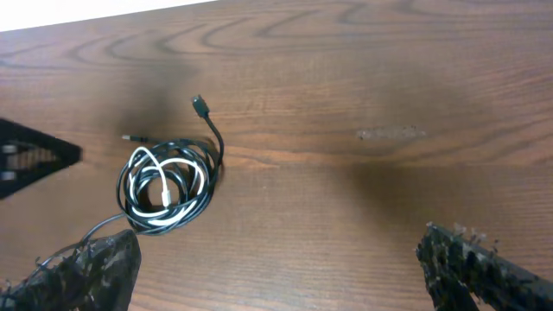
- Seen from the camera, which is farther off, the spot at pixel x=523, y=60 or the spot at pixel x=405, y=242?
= spot at pixel x=523, y=60
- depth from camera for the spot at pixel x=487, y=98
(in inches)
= 13
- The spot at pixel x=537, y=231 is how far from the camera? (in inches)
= 11
